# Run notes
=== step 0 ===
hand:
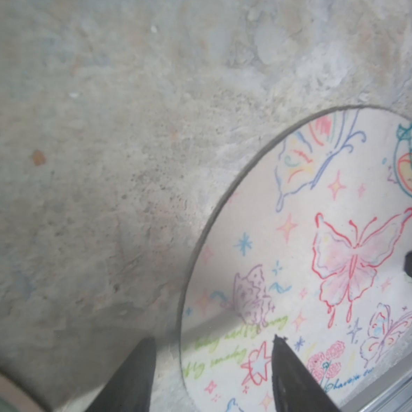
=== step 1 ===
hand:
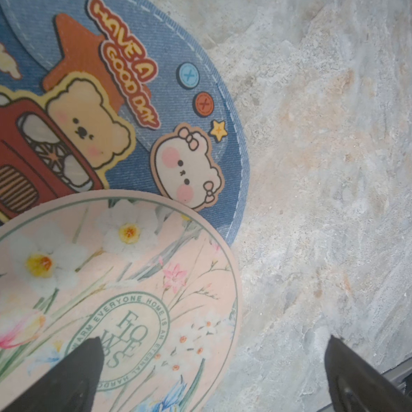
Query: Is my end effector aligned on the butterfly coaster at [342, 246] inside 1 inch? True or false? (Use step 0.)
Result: False
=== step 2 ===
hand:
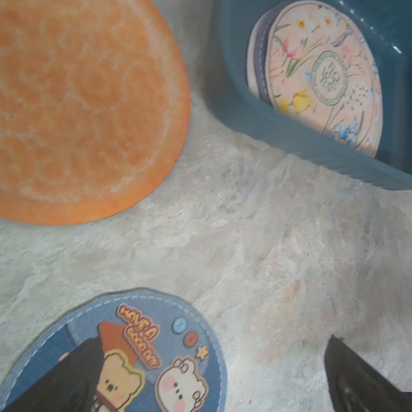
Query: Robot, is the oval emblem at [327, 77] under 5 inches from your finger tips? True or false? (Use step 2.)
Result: False
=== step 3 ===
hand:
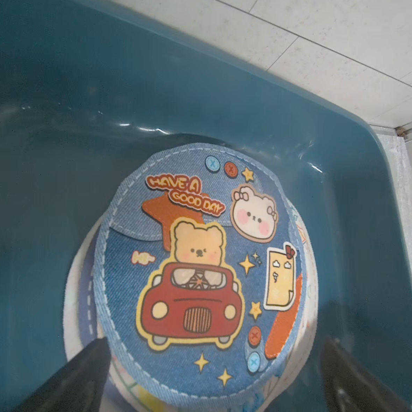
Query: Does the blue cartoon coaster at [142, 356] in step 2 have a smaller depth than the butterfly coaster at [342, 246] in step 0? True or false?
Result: False
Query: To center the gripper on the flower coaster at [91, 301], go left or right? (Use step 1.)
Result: Left
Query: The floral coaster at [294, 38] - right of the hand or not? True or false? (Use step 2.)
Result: True
